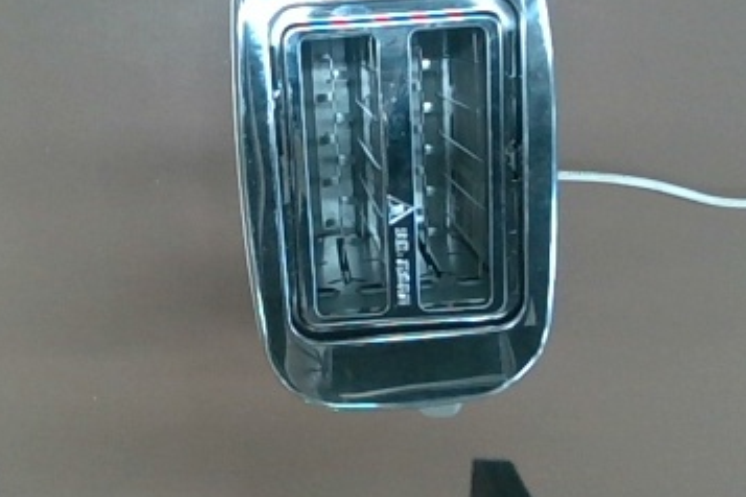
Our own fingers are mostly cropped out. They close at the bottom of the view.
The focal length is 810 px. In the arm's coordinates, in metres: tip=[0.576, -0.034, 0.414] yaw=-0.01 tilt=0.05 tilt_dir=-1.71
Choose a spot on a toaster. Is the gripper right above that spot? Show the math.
Toaster: at (393, 149)
Going straight down, the gripper lands at: (269, 224)
Error right in the image: about 0.061 m
Error up in the image: about 0.037 m
Image right, in the arm's axes = (cos(yaw), sin(yaw)) = (cos(-0.01), sin(-0.01)) = (1.000, -0.010)
Image up, in the arm's axes = (-sin(yaw), cos(yaw)) = (0.010, 1.000)
Move = error right * image right + error up * image up = 0.061 * (1.000, -0.010) + 0.037 * (0.010, 1.000) = (0.061, 0.036) m
Goal = tip + move = (0.576, -0.034) + (0.061, 0.036) = (0.637, 0.002) m
Distance to move = sqrt(0.061^2 + 0.036^2) = 0.071 m
Lined up (within 0.02 m)? 0.071 >= 0.02, so no
